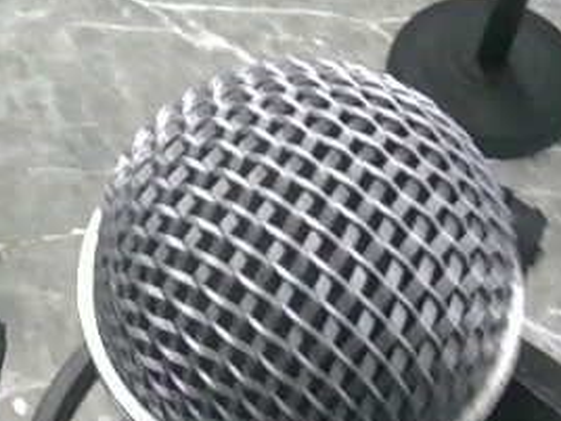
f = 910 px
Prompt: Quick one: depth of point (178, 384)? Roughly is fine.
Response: 4 in.

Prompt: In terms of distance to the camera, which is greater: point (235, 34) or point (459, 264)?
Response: Point (235, 34).

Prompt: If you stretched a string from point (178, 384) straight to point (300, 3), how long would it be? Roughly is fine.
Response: 19 in.

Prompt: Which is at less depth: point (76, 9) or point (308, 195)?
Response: Point (308, 195).

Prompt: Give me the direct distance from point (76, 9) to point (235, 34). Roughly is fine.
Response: 4 in.

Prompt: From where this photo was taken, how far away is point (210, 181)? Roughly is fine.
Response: 4 in.

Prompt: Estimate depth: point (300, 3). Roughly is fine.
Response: 21 in.

